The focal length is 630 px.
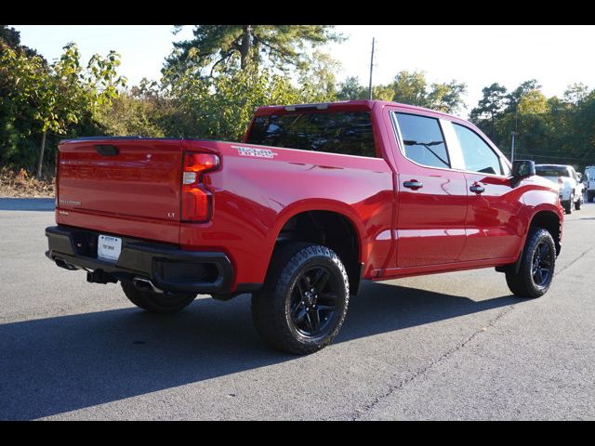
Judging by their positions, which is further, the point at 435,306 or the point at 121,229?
the point at 435,306

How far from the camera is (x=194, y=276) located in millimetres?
3955

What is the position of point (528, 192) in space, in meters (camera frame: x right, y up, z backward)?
(2.45, 0.32, -6.67)

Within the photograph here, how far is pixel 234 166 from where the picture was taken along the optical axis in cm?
397

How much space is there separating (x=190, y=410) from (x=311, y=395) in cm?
72

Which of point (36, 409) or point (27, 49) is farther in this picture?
point (27, 49)

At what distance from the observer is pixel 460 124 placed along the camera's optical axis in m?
6.19

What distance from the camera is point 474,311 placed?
617cm

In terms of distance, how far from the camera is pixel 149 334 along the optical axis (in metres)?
4.93

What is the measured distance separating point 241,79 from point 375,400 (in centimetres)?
2483

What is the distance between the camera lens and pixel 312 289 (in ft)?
15.1

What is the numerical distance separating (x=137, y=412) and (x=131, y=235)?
1313 millimetres

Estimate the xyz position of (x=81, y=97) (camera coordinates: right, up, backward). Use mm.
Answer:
(-7262, 4232, -21109)

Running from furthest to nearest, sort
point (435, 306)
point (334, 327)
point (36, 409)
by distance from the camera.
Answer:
point (435, 306) > point (334, 327) > point (36, 409)

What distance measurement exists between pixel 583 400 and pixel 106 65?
20.0 m

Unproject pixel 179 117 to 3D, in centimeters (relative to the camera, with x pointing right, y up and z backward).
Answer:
(-519, 466, -2772)

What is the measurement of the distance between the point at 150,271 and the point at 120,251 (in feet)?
1.31

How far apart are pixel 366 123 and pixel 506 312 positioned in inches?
94.5

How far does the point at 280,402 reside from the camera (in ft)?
11.6

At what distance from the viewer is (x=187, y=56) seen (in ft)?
134

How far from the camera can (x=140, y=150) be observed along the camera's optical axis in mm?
4121

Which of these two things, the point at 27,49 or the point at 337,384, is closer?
the point at 337,384

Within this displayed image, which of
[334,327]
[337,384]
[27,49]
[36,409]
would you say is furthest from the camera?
[27,49]
